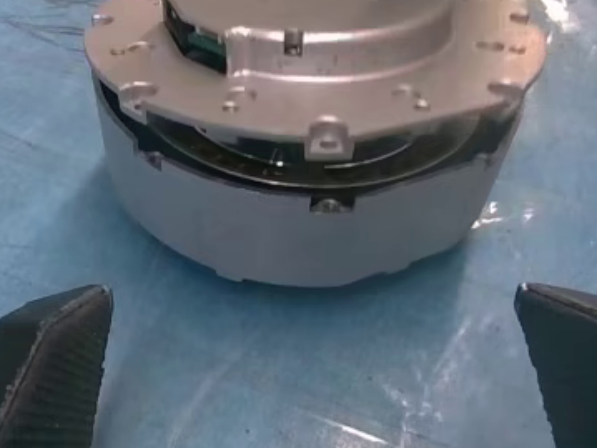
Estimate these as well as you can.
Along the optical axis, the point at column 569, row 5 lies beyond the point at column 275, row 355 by 127 millimetres.
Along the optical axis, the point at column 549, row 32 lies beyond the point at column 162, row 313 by 106 millimetres.
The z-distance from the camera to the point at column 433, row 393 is 129 millimetres.
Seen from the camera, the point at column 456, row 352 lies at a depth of 137 millimetres.
